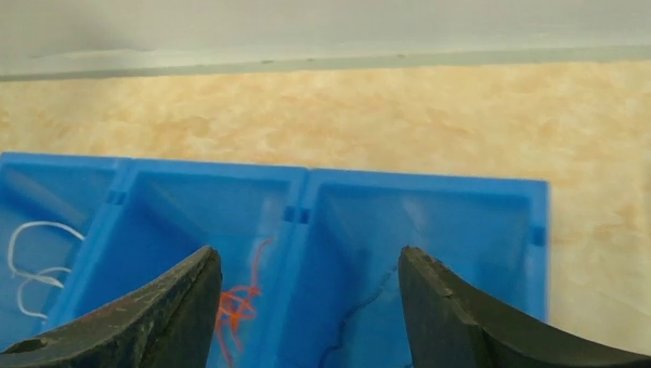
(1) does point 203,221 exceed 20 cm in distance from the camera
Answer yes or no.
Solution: yes
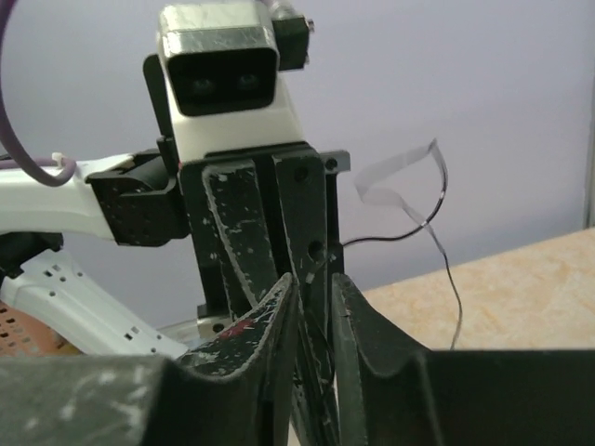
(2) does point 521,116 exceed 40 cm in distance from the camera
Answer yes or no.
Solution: yes
